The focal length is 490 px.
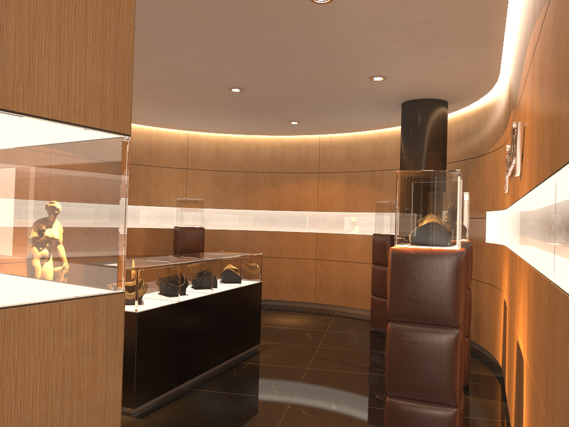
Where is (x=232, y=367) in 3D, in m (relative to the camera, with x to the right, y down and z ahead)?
(-0.58, 1.72, 5.51)

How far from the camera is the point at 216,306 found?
5.33 meters

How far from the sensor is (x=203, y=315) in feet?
16.6

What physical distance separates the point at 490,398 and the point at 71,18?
16.1ft

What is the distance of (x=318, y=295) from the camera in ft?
30.8

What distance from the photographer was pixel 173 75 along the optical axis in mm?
5755

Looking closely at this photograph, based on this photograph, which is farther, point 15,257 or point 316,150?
point 316,150

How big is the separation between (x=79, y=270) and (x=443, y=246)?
2467 millimetres

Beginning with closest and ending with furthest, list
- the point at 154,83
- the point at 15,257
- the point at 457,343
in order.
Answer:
the point at 15,257, the point at 457,343, the point at 154,83

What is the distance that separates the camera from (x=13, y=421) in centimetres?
103

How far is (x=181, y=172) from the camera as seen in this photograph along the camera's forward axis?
943 centimetres

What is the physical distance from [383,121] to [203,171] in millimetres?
3613

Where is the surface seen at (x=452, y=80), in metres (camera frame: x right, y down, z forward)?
(1.92, -1.52, 5.64)

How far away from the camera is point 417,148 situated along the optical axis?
6485 mm

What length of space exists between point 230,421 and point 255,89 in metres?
3.98

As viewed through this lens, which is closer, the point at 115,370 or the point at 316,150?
the point at 115,370

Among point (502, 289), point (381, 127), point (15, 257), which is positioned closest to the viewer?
point (15, 257)

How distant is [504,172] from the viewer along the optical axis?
560cm

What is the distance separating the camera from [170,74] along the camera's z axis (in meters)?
5.72

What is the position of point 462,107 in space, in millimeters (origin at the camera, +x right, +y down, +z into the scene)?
(2491, -1481, 6893)

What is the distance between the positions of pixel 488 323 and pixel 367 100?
3.27 meters

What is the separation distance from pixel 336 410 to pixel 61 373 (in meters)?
3.62

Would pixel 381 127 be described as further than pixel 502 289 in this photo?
Yes
